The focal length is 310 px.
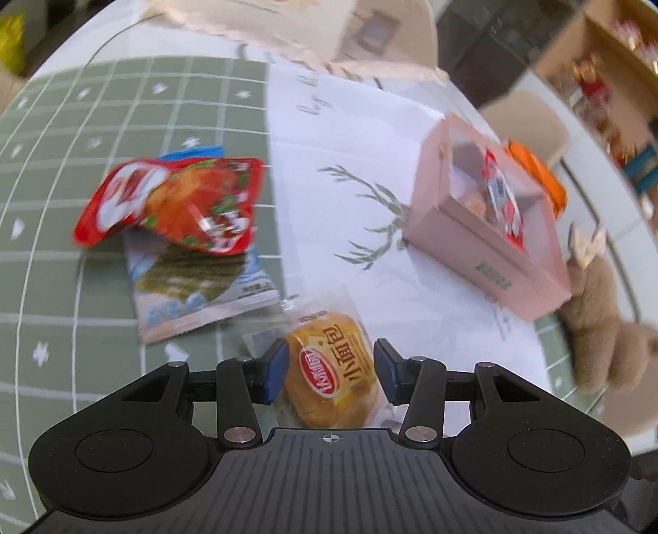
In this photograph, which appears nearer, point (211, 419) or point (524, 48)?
point (211, 419)

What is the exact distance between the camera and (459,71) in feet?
4.459

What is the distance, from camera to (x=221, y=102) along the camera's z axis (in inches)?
11.14

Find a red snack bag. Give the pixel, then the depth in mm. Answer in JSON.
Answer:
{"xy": [177, 206], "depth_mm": 170}

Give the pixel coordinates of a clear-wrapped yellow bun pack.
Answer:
(333, 370)

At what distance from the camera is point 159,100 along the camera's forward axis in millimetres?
253

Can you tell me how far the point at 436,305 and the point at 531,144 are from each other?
105.0 centimetres

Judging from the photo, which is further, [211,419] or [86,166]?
[86,166]

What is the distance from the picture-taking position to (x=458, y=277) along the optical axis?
0.294m

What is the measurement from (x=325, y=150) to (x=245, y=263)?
0.568 ft

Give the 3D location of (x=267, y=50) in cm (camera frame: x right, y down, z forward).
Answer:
(-9.8, -34.7, 38.4)

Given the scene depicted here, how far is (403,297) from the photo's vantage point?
0.834 feet

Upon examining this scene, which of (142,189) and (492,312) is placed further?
(492,312)

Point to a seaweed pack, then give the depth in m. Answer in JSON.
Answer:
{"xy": [198, 288], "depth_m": 0.175}

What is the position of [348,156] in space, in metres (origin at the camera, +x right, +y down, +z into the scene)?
(0.020, -0.123, 0.313)

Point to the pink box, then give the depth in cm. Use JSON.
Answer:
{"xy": [485, 263], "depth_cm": 27.1}

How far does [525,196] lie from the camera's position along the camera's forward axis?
389mm

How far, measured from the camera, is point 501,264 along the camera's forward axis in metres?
0.263

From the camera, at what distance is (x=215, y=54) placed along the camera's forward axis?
337 mm

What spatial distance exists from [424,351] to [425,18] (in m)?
0.733

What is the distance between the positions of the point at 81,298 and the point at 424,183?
318mm
